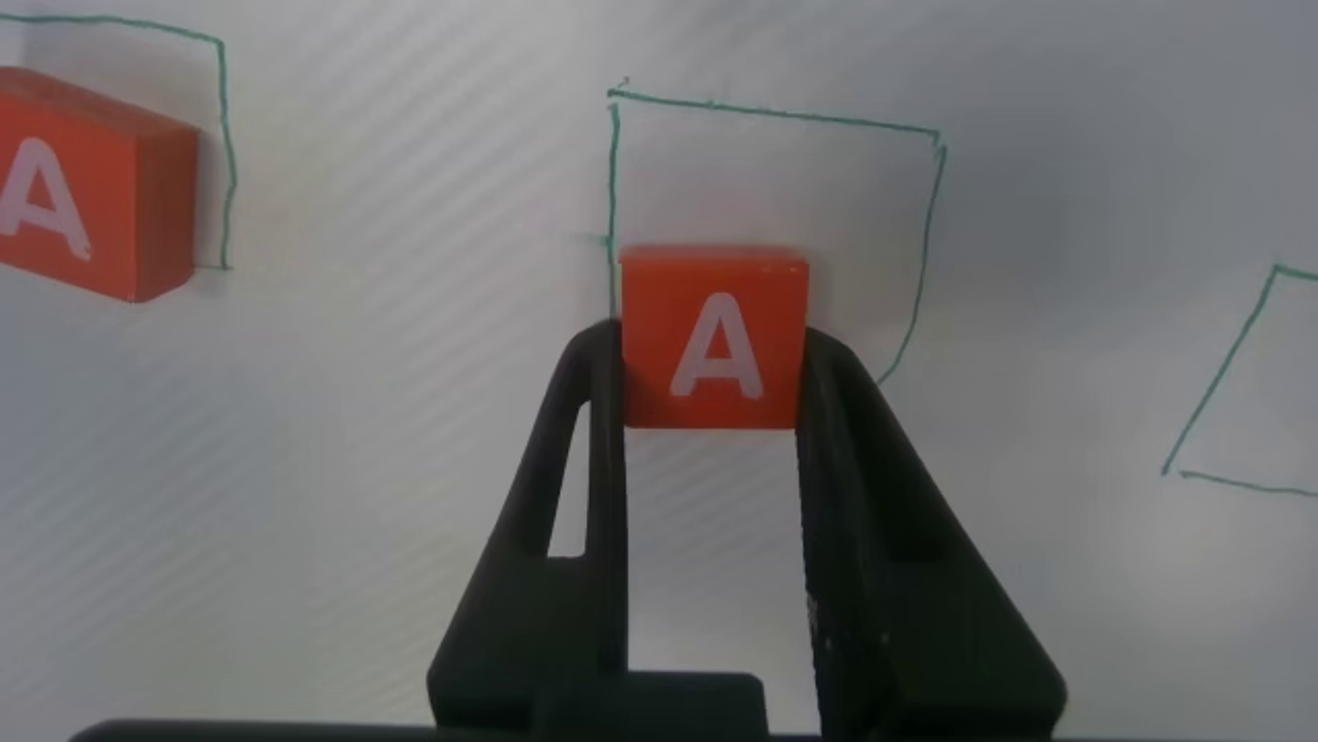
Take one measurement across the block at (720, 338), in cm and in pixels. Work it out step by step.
Real size ≈ 3.0 cm
Endpoints: (622, 338), (804, 338)
Size in pixels = 804 - 622 = 182 px
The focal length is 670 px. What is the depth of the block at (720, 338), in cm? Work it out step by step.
Distance = focal length · real size / size in pixels = 670 · 3.0 / 182 = 11.0 cm
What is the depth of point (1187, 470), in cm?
14.0
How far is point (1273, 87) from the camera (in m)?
0.108
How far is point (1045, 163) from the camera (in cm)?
11.4
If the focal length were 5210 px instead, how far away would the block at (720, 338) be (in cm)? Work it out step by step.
Distance = focal length · real size / size in pixels = 5210 · 3.0 / 182 = 85.9 cm
